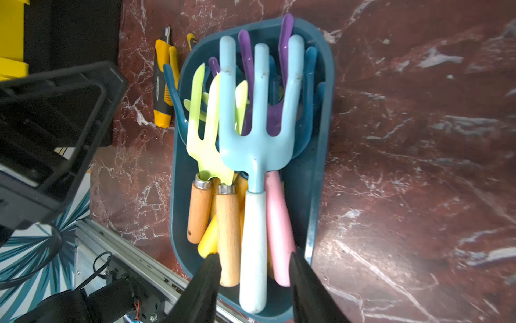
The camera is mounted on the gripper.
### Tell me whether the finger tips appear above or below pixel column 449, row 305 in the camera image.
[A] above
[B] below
A

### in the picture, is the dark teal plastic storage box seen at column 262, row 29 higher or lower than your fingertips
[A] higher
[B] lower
A

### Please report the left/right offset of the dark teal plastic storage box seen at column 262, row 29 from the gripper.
0.6 centimeters to the right.

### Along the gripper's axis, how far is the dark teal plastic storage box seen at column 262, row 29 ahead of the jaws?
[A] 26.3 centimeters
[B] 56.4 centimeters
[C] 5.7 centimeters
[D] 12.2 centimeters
D

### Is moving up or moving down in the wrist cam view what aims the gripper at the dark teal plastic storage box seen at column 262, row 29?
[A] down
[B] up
B

